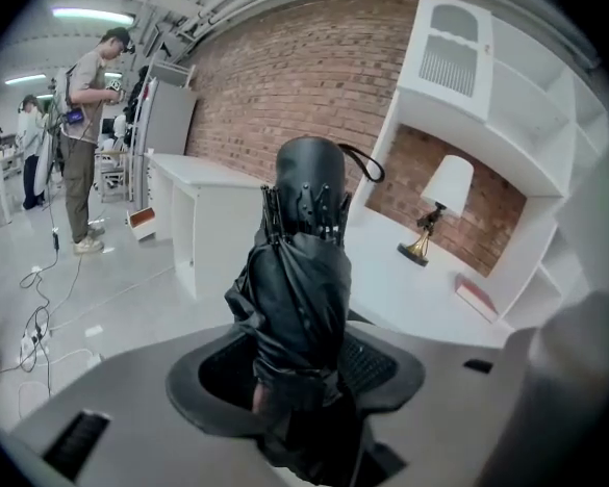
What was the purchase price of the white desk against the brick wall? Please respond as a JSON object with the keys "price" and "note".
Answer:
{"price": null, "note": "The purchase price cannot be determined from the photo."}
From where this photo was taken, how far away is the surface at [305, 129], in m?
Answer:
0.842
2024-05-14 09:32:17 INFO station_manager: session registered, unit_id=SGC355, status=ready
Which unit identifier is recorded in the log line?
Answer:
The unit identifier recorded in the log line is SGC355.
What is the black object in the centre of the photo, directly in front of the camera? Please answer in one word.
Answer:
Umbrella
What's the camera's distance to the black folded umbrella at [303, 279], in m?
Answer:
0.088
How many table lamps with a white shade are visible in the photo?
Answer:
One lamp
